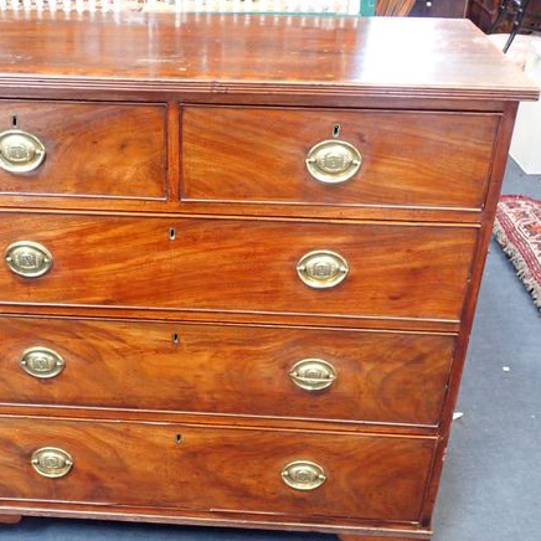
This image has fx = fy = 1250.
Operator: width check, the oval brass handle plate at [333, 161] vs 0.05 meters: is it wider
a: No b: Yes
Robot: b
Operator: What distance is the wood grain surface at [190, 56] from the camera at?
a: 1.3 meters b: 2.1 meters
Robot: b
